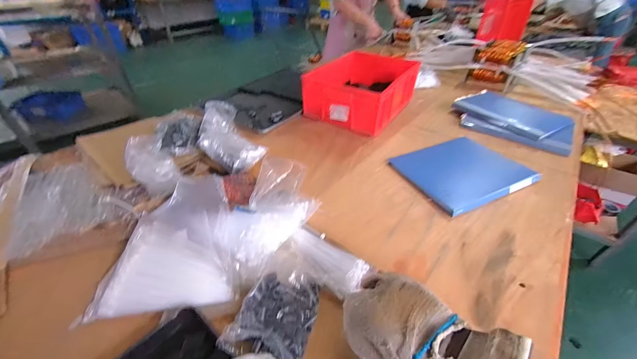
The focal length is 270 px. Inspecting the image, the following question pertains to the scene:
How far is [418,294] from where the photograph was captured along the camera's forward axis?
33.9 centimetres

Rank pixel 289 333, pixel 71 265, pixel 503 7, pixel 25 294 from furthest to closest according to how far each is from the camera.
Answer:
1. pixel 503 7
2. pixel 71 265
3. pixel 25 294
4. pixel 289 333

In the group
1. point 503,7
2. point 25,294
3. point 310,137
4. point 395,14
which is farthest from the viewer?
point 395,14

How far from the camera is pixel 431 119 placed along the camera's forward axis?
0.996 m

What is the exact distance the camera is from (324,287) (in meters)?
0.478

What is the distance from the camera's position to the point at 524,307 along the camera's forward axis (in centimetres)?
44.6

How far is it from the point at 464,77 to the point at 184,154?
4.263 feet

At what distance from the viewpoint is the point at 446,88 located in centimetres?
119.7

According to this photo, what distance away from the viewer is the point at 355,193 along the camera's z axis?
67.1 cm

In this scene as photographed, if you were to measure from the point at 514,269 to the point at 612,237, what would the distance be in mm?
1323

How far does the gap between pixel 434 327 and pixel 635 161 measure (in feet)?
7.088

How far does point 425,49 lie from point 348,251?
1478mm

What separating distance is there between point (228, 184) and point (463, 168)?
61.7 cm

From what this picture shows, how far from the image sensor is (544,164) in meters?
0.773

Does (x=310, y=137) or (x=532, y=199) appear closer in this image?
(x=532, y=199)

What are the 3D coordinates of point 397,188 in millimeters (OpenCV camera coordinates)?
(201, 23, 684)

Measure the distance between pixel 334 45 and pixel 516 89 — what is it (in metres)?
1.277

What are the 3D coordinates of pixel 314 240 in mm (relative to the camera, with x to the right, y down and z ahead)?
(-8, 126, 553)

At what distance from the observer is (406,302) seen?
330 millimetres

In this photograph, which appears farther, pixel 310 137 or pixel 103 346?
pixel 310 137

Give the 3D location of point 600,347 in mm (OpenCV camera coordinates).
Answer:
(1130, 672, 1076)

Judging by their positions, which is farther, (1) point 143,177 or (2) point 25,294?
(1) point 143,177

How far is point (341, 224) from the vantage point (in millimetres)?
586
